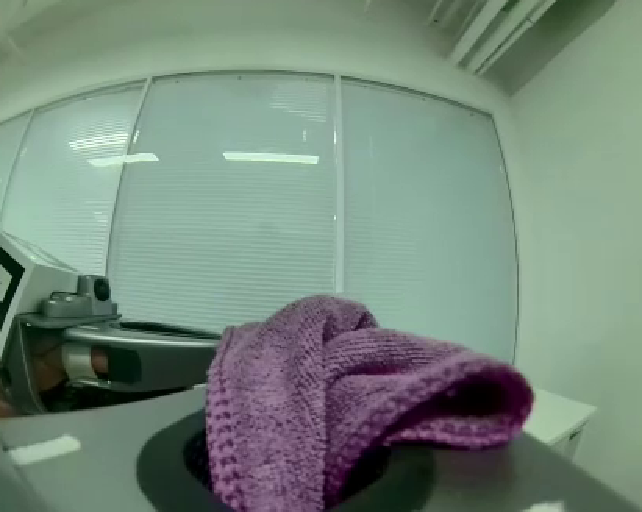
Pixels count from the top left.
viewer distance to the surface at (213,239) (centimeters): 99.4
the surface at (88,231) camera depth (centimeters): 89.1
the surface at (489,292) camera distance (centimeters): 116.6
dist the surface at (88,231) to the surface at (191,131) (centimeters): 76.6
depth reading for the surface at (125,120) (centimeters): 98.5
estimated depth of the surface at (285,302) (centimeters): 100.5
measured depth of the surface at (255,46) (centimeters): 114.5
